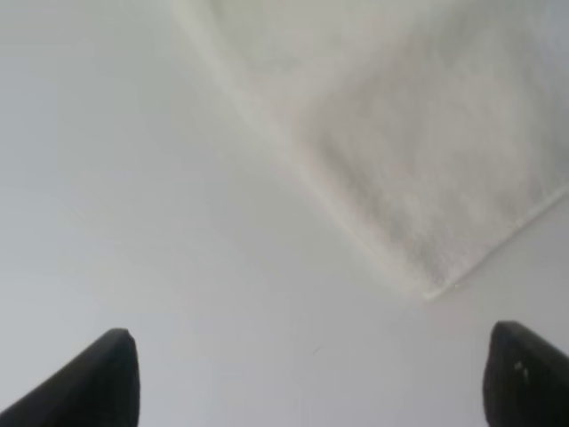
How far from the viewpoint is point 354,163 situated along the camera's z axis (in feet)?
0.994

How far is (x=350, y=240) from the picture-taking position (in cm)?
30.2

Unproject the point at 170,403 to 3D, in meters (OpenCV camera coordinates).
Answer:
(-0.063, 0.108, 0.305)

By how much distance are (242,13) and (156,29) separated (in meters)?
0.050

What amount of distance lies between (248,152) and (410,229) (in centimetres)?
10.0

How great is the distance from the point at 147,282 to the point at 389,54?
186 millimetres

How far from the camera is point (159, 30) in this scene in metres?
0.311

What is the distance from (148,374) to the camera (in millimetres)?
306

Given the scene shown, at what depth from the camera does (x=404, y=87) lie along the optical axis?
302mm

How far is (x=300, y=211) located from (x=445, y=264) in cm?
8.5

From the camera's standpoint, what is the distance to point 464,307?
29.9cm

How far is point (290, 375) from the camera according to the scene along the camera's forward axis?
30.2cm

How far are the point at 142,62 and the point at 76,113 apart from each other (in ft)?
0.157

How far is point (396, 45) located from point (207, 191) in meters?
0.132

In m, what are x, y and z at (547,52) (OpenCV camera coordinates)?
(0.145, -0.087, 0.301)

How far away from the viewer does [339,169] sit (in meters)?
0.303

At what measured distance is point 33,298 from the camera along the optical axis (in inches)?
12.19

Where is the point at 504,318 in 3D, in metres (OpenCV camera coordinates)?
(0.121, 0.059, 0.298)
